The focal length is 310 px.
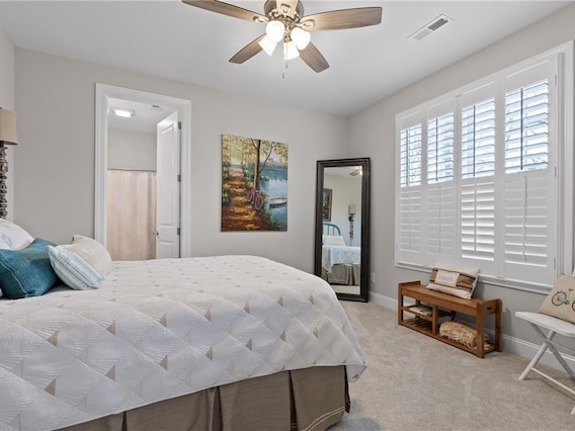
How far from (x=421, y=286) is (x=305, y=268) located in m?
1.73

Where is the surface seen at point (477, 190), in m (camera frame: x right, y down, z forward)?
(1.81, -0.24, 2.92)

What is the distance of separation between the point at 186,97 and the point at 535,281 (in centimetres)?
396

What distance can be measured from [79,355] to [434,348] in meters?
2.67

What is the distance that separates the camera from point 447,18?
2.45 metres

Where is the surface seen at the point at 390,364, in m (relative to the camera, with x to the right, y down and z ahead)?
(0.81, 1.18, 2.44)

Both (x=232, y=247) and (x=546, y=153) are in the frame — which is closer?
(x=546, y=153)

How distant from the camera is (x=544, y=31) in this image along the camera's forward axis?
2.45 metres

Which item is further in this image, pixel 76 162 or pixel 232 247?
pixel 232 247

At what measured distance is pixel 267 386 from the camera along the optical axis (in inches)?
61.2

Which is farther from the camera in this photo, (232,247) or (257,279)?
(232,247)

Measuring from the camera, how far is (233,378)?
145 centimetres

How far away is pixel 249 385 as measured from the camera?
1517mm

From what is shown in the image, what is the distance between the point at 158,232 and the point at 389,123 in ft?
11.1

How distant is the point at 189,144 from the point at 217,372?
297 centimetres

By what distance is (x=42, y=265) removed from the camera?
5.06 ft

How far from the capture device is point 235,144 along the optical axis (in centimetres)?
406

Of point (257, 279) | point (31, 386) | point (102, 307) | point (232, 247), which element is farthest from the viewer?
point (232, 247)

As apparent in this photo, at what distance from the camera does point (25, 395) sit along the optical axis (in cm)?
108

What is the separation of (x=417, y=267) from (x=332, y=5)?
110 inches

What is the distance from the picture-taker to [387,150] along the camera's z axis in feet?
13.6

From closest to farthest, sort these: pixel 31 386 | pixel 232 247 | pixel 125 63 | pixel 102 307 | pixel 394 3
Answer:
pixel 31 386, pixel 102 307, pixel 394 3, pixel 125 63, pixel 232 247

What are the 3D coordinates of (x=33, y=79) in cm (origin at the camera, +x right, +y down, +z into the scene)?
(-242, -130, 309)
